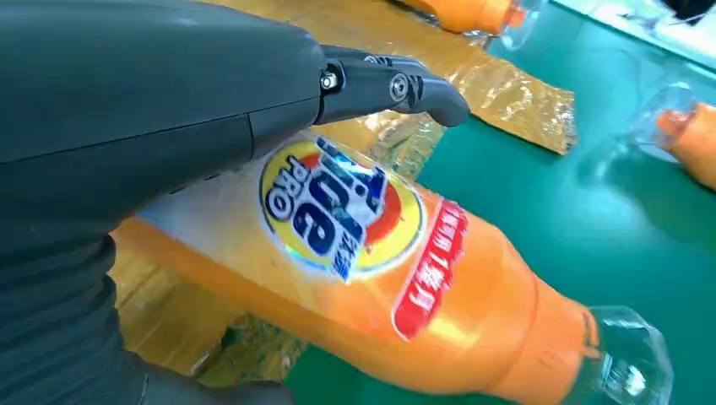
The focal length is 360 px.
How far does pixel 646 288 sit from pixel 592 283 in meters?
0.037

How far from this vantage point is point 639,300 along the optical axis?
0.686 feet

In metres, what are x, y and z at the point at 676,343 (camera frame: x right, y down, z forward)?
(0.171, 0.076, 0.195)

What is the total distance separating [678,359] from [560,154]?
15.3 centimetres

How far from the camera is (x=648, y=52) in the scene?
44.4cm

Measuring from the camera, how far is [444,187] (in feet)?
0.775

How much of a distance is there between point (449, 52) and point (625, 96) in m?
0.191

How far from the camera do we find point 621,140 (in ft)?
1.024

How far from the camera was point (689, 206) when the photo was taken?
10.69 inches

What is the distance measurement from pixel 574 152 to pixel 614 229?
2.92 inches

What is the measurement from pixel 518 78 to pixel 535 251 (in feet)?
0.606

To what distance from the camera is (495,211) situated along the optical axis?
23.2 cm

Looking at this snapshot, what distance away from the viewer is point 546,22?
441 millimetres

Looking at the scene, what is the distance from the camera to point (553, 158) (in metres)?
0.279

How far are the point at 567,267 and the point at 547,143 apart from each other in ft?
0.377

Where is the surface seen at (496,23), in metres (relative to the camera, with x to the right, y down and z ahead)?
(0.121, -0.166, 0.329)

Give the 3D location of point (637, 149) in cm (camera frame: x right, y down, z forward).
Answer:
(23.5, -4.7, 30.7)

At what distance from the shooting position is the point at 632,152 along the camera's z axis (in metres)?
0.304
